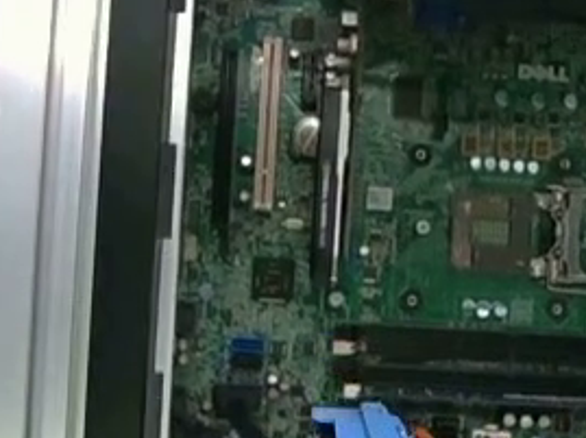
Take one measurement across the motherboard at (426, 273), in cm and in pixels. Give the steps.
Real size: about 20.2 cm
Edge pixels: (413, 421), (449, 30)
Size in the image = sqrt((449 - 413)^2 + (421 - 30)^2) = 393 px
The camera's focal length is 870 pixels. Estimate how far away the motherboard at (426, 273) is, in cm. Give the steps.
Distance from the camera = focal length * real size / size in the image = 870 * 20.2 / 393 = 44.7 cm
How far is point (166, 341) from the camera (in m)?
0.290
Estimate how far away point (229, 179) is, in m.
0.442
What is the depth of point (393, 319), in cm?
44.6
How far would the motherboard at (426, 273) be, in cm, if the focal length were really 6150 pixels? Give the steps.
Distance from the camera = focal length * real size / size in the image = 6150 * 20.2 / 393 = 316.1 cm
